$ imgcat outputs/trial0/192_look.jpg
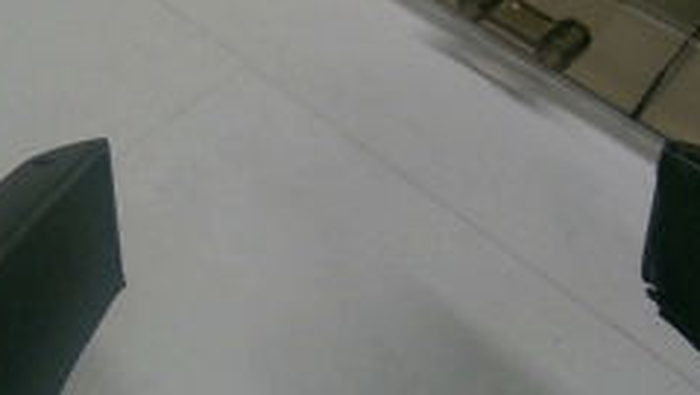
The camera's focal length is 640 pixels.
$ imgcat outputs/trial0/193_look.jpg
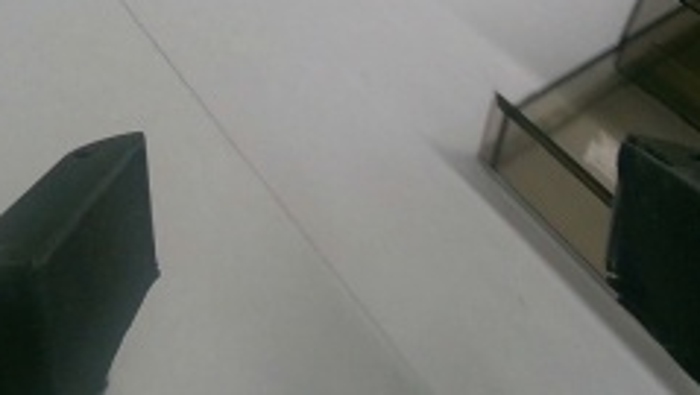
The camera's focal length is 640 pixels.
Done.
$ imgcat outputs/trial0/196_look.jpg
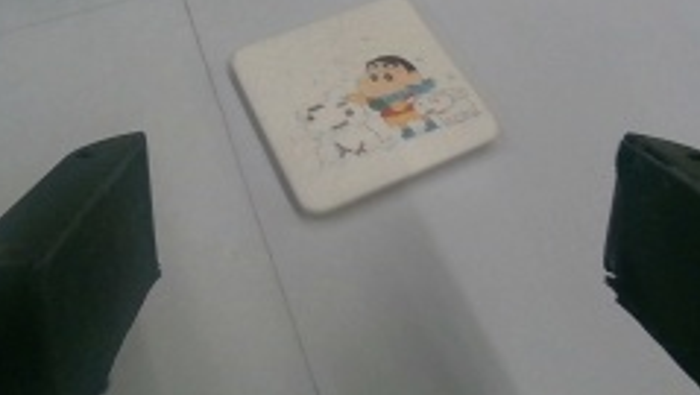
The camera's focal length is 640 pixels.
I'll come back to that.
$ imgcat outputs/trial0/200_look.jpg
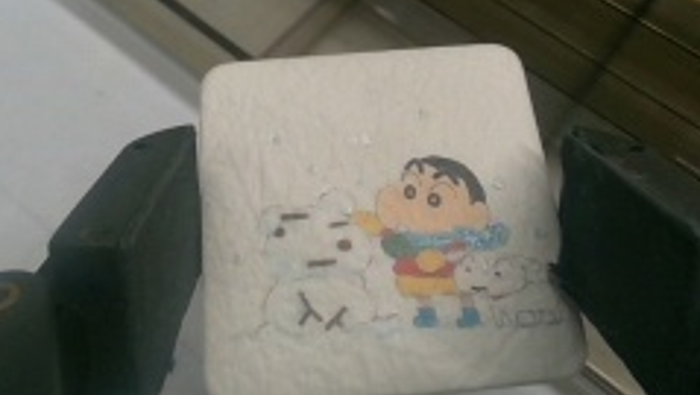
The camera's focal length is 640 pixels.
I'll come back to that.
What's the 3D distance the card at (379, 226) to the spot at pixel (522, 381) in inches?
1.0
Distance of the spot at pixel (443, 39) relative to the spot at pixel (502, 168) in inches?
4.4
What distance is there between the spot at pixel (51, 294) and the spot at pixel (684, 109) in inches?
7.2
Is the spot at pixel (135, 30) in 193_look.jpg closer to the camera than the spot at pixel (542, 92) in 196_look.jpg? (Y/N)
N
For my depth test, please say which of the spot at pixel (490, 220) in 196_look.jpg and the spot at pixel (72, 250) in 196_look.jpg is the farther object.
spot at pixel (490, 220) in 196_look.jpg
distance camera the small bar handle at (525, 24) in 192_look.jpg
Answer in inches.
6.5
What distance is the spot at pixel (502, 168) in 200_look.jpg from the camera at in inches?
3.6
